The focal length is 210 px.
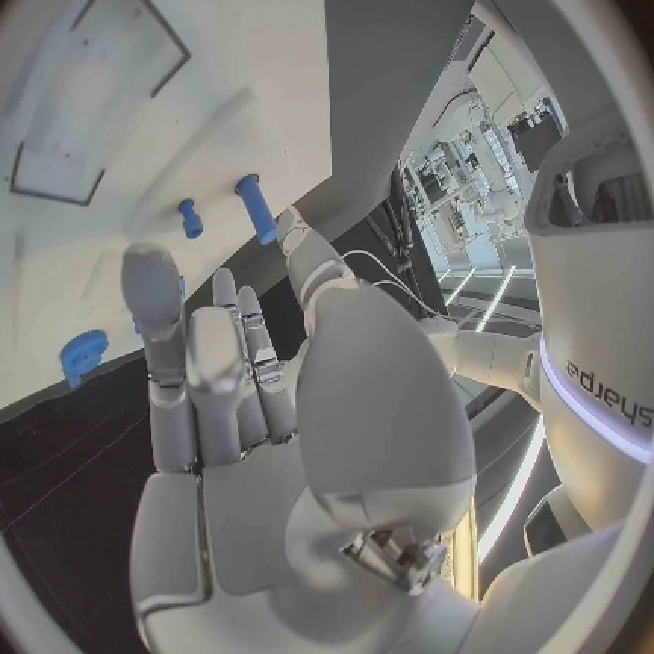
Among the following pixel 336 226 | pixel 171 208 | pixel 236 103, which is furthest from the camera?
pixel 336 226

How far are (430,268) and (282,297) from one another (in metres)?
1.12

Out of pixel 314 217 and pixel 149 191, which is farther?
pixel 314 217

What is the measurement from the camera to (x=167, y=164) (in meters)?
0.07

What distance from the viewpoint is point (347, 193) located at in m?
0.33

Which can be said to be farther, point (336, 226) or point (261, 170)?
point (336, 226)

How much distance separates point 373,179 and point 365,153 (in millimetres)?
127

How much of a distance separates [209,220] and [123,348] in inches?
9.80

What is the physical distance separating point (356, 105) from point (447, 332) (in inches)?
15.85

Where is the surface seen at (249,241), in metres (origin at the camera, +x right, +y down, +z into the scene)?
(-0.101, -0.090, 0.245)

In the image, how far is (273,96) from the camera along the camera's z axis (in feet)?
0.28

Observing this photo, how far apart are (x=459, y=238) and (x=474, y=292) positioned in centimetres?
164.7

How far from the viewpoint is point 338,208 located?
0.37 meters

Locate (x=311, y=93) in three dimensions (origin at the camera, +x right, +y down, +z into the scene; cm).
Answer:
(-0.7, -12.3, 9.9)

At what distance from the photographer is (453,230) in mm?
2751

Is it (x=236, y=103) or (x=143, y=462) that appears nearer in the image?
(x=236, y=103)

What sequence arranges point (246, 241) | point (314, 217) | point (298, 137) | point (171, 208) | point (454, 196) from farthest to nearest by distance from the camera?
1. point (454, 196)
2. point (314, 217)
3. point (246, 241)
4. point (298, 137)
5. point (171, 208)

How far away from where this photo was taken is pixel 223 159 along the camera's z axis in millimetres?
102

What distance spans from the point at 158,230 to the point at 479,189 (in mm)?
3744

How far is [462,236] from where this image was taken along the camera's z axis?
2.72m

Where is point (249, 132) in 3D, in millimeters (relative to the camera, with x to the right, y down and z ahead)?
(-47, -98, 99)

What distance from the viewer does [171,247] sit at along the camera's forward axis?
0.443 ft

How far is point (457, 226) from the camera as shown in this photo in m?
2.69
